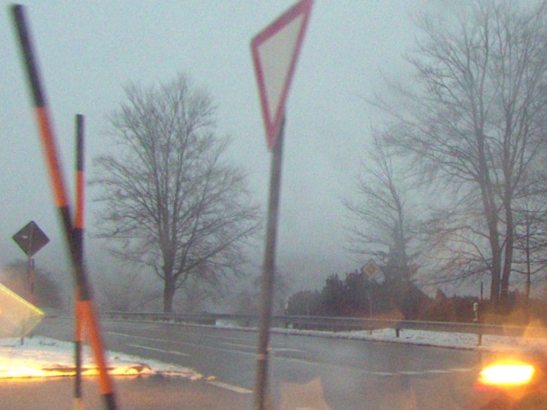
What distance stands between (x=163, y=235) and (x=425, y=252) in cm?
2069

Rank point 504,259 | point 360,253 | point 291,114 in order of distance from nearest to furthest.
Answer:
point 291,114, point 360,253, point 504,259

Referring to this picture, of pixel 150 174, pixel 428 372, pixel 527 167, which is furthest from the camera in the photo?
pixel 150 174

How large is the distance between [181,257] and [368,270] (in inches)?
927

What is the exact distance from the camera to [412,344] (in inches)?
932

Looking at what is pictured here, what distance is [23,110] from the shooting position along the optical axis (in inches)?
95.9

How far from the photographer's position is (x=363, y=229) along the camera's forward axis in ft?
112

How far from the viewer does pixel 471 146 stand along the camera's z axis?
31.7m

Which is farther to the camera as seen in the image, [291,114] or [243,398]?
[243,398]

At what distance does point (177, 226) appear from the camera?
50.4 metres

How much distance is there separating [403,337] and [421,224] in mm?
11256

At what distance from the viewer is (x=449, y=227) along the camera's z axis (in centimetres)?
3167

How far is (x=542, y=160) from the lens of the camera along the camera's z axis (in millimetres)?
25656

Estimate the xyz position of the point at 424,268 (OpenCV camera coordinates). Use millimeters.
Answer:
(7005, 2804, 32859)

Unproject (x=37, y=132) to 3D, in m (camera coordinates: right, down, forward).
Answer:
(-0.80, -0.23, 2.58)

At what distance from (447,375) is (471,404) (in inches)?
133

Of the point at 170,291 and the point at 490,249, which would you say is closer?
the point at 490,249

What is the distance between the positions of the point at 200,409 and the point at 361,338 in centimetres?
1913

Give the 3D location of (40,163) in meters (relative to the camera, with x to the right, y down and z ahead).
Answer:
(-0.72, -0.12, 2.32)

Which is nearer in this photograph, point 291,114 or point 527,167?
point 291,114

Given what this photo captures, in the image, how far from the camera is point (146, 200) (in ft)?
154

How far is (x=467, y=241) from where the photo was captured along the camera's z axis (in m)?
30.8

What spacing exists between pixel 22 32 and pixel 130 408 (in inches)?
268
